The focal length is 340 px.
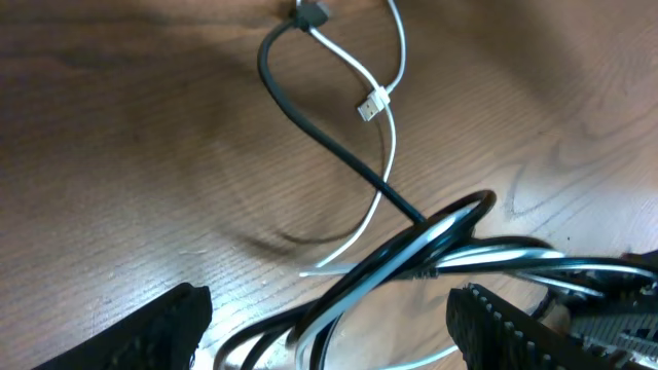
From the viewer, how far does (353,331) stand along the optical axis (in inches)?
9.27

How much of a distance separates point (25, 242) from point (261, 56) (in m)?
0.151

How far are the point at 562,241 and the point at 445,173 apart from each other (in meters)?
0.206

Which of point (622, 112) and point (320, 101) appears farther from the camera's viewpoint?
point (622, 112)

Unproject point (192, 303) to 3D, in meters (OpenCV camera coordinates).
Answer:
(-0.039, 0.033, 0.093)

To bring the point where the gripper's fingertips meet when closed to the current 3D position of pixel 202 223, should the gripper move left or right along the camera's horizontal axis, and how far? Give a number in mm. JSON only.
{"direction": "left", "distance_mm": 71}

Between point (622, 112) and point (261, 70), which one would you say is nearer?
point (261, 70)

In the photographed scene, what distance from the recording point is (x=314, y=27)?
0.720 feet

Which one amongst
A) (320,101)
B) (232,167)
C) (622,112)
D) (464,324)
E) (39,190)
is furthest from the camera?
(622,112)

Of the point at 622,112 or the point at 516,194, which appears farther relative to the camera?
the point at 622,112

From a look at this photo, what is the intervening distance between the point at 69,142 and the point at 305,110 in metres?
0.126

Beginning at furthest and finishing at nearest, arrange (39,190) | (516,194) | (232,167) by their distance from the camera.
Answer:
(516,194)
(232,167)
(39,190)

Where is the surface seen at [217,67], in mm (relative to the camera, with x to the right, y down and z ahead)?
(-65, -67, 189)

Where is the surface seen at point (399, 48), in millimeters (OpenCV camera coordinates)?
(52, -105, 256)

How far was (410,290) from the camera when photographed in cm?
26.2

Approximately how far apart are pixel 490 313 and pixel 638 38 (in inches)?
24.57

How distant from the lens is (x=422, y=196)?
26.8cm

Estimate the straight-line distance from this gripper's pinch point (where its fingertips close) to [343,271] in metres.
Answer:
0.140

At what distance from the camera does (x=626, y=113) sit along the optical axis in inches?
18.30

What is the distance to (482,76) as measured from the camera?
1.008 ft

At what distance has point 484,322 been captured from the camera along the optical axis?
84 mm

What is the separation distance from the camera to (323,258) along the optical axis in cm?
22.3

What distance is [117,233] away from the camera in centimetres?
16.5

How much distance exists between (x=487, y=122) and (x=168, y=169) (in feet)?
0.896

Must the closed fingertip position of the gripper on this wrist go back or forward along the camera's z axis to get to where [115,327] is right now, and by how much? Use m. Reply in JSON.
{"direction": "back", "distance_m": 0.028}

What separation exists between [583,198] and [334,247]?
0.351m

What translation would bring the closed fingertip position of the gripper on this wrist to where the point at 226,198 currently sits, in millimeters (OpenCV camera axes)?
(-59, -26, 97)
